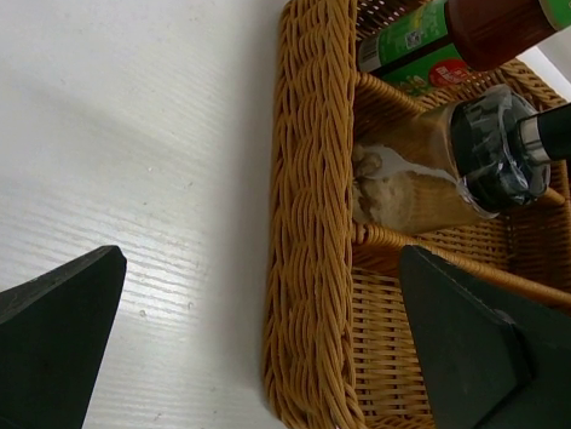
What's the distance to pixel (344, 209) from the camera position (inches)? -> 8.6 inches.
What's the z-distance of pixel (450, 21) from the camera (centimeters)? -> 26.2 centimeters.
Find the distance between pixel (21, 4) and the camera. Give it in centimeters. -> 20.6 centimeters.
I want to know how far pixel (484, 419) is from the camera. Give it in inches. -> 3.6 inches.
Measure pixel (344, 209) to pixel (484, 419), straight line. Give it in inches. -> 5.3 inches.
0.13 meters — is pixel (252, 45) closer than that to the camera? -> Nope.
